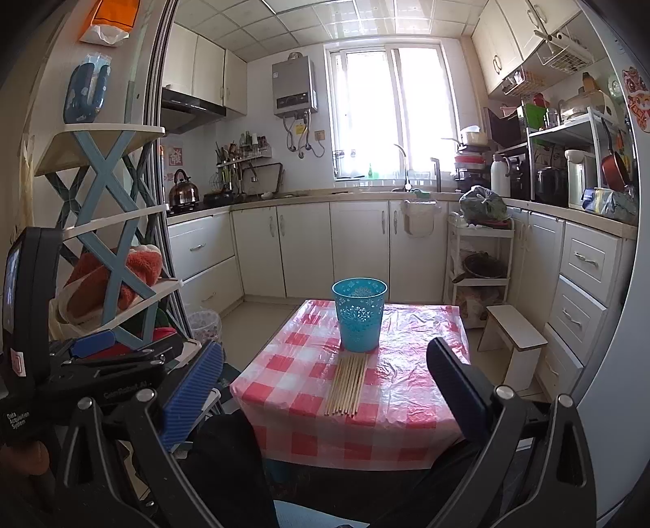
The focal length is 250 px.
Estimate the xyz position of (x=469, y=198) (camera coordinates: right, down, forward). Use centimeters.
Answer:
(73.9, -37.8, 109.2)

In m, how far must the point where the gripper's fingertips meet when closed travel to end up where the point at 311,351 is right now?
0.505

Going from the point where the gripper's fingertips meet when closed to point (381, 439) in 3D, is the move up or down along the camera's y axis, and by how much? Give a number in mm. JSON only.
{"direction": "down", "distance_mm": 263}

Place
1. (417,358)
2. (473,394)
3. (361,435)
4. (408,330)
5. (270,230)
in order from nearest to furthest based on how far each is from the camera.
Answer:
(473,394)
(361,435)
(417,358)
(408,330)
(270,230)

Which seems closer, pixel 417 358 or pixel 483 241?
pixel 417 358

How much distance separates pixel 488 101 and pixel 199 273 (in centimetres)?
247.1

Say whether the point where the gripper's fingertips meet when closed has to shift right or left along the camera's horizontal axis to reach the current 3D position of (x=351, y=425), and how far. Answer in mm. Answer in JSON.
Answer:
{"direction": "right", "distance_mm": 46}

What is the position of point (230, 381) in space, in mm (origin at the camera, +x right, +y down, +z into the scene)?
(-451, 522, 1051)

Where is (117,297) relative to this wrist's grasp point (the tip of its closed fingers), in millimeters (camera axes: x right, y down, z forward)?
(-344, 5, 177)

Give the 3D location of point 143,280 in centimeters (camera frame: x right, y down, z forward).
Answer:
(-33.5, 1.4, 37.3)

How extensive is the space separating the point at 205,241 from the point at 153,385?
1513 mm

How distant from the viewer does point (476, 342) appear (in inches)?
44.68

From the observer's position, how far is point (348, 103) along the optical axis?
5.781ft

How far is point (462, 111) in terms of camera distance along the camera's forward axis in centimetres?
146.3

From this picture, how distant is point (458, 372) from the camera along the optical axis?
8.4 cm

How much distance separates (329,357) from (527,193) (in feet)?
4.711

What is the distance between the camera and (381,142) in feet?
5.926

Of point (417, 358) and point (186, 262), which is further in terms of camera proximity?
point (186, 262)

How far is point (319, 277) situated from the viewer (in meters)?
1.681

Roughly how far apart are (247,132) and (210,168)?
0.477 m

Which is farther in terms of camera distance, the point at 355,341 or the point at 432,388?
the point at 355,341

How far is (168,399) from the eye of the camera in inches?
2.55

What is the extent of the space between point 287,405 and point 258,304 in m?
1.484

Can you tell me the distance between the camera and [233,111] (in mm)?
1725

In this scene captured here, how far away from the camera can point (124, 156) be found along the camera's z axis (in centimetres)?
35.7

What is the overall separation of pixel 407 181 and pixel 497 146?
77.4 centimetres

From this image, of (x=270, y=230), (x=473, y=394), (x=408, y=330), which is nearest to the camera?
(x=473, y=394)
